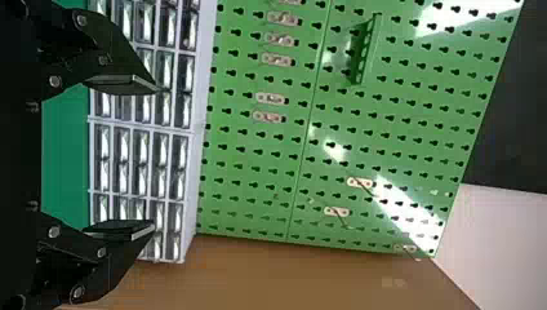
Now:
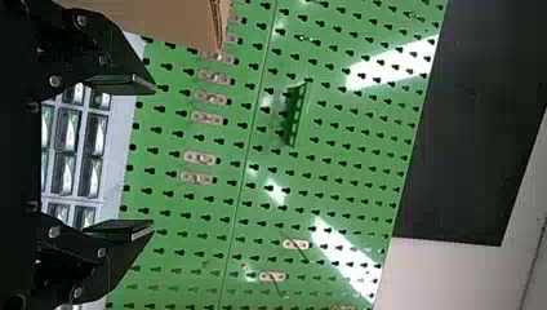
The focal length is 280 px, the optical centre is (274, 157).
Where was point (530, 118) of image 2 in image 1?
out of view
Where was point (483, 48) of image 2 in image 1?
out of view
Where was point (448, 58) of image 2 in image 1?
out of view
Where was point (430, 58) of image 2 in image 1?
out of view
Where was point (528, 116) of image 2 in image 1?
out of view
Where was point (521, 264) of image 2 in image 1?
out of view
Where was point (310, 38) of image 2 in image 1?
out of view
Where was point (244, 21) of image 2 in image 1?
out of view
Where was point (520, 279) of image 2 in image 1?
out of view
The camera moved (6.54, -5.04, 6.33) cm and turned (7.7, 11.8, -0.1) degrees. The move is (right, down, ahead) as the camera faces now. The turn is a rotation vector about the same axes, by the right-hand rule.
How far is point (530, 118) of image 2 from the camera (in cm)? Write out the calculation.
Match in image 1: out of view, so can't triangulate
Estimated depth ≈ 102.8 cm
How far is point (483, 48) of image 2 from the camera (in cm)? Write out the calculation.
Match in image 1: out of view, so can't triangulate
Estimated depth ≈ 91.4 cm
